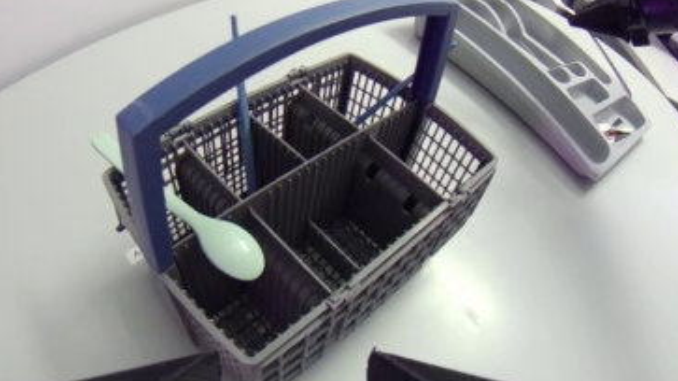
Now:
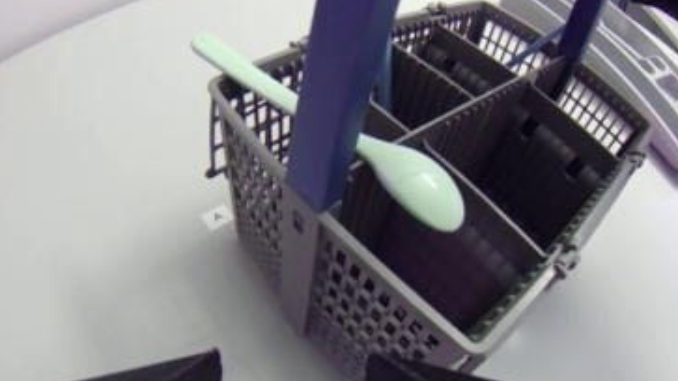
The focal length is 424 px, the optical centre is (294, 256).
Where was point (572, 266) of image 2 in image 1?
[346, 300]
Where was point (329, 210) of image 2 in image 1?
[166, 271]
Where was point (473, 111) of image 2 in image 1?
[306, 171]
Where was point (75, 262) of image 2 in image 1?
[33, 293]
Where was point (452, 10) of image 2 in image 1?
[318, 69]
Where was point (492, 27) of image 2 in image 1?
[359, 76]
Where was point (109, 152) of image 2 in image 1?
[56, 200]
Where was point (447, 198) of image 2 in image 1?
[254, 257]
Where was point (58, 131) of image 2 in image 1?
[16, 181]
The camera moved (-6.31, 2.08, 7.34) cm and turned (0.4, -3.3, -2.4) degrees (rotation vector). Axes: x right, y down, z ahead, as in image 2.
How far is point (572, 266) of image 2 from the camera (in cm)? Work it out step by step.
In image 1: (346, 300)
Lens distortion: too large to triangulate
Depth by eye ≈ 12.8 cm
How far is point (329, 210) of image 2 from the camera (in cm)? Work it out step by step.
In image 1: (166, 271)
Lens distortion: small
With the camera's turn undone = (166, 271) rotated by (-0.4, 3.3, 2.4) degrees = (192, 269)
Shift in x = 192 − 329 = -137 px
Pixels from centre = 192 − 294 = -102 px
Depth = (focal length × move right − pixels from centre × move ahead) ÷ shift = (424 × (-6.31) − (-102) × 7.34) ÷ (-137) = (-2675.44 − (-748.68)) ÷ (-137) = -1926.76 ÷ (-137) = 14.1 cm
